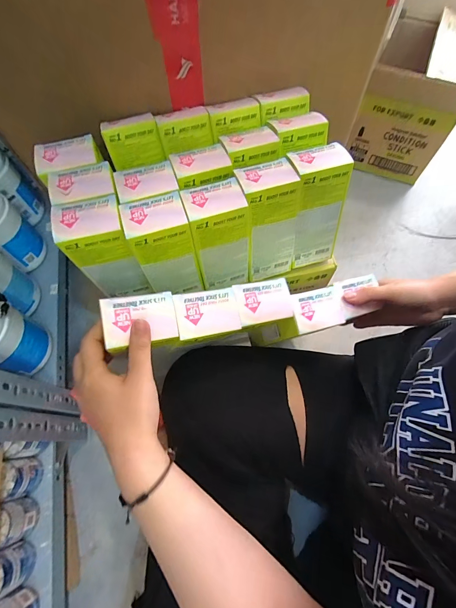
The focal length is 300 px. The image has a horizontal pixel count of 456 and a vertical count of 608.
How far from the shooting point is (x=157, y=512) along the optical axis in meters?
0.26

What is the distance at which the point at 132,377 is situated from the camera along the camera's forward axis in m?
0.29

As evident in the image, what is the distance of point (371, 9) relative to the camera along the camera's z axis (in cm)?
40.3

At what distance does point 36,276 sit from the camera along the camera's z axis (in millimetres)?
592

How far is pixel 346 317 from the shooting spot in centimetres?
38.9

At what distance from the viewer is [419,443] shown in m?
0.22

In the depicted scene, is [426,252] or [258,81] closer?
[258,81]

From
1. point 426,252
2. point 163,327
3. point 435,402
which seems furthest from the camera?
point 426,252

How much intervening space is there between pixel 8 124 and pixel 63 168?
16.6cm

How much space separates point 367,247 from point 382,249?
37 mm

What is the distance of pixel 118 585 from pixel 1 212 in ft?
2.15

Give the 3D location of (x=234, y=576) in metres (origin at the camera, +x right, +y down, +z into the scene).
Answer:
(0.006, 0.221, 0.248)

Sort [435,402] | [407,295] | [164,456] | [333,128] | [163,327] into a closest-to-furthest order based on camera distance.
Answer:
[435,402]
[164,456]
[163,327]
[407,295]
[333,128]

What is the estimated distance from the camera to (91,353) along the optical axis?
0.32 meters

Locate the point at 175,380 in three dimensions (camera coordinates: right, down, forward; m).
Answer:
(-0.082, 0.120, 0.492)

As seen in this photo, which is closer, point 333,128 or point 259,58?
point 259,58

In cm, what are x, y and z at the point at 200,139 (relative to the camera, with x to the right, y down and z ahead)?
(-3.7, -23.3, 42.9)

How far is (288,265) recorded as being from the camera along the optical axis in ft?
1.59

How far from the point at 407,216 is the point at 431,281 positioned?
505mm

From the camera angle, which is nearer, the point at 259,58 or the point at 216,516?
the point at 216,516

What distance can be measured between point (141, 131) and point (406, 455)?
18.26 inches

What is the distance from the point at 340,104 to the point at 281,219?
352mm

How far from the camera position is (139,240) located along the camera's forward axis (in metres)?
0.34
